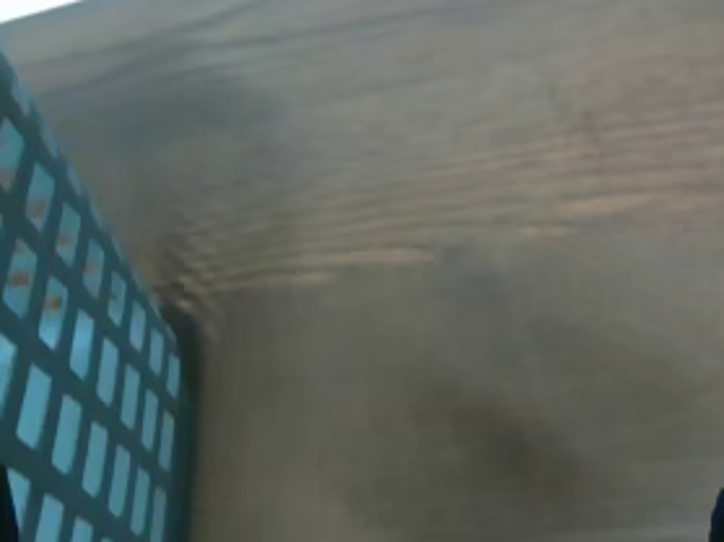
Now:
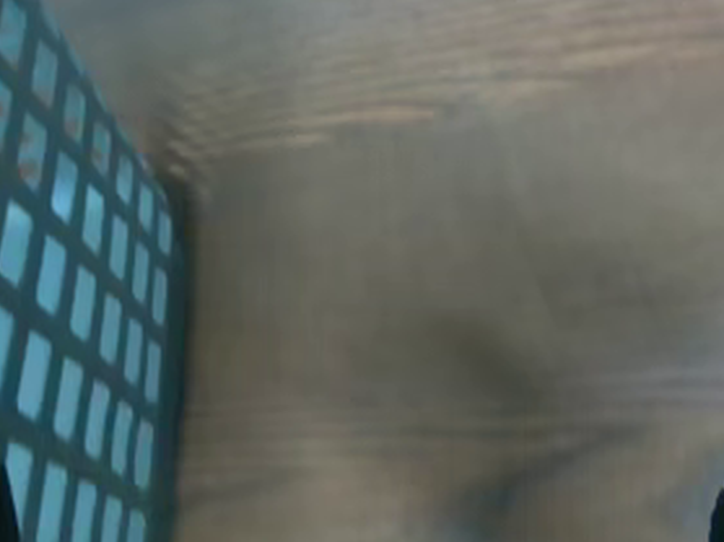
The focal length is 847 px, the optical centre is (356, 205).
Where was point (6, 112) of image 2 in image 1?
[32, 278]
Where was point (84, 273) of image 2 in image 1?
[97, 427]
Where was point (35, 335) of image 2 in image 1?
[47, 495]
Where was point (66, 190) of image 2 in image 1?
[83, 346]
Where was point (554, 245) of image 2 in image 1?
[555, 393]
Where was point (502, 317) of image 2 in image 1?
[505, 467]
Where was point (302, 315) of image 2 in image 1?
[306, 458]
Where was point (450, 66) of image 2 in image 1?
[452, 209]
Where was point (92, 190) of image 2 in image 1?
[107, 343]
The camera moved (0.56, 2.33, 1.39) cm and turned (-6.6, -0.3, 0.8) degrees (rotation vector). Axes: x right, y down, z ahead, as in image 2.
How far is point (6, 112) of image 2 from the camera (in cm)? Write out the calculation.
In image 1: (32, 278)
Lens distortion: small
Corrected for the turn = (32, 278) rotated by (6.6, 0.3, -0.8) degrees = (39, 185)
Disparity in y = 185 − 112 = 73 px
Pixels from centre = 185 − 205 = -20 px
Depth = (focal length × move down − pixels from centre × move ahead) / disparity = (847 × 2.33 − (-20) × 1.39) / 73 = (1973.51 − (-27.8)) / 73 = 2001.31 / 73 = 27.4 cm
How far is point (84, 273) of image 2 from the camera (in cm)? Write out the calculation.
In image 1: (97, 427)
Lens distortion: small
Corrected for the turn = (97, 427) rotated by (6.6, 0.3, -0.8) degrees = (110, 329)
Disparity in y = 329 − 273 = 56 px
Pixels from centre = 329 − 205 = 124 px
Depth = (focal length × move down − pixels from centre × move ahead) / disparity = (847 × 2.33 − 124 × 1.39) / 56 = (1973.51 − 172.36) / 56 = 1801.15 / 56 = 32.2 cm
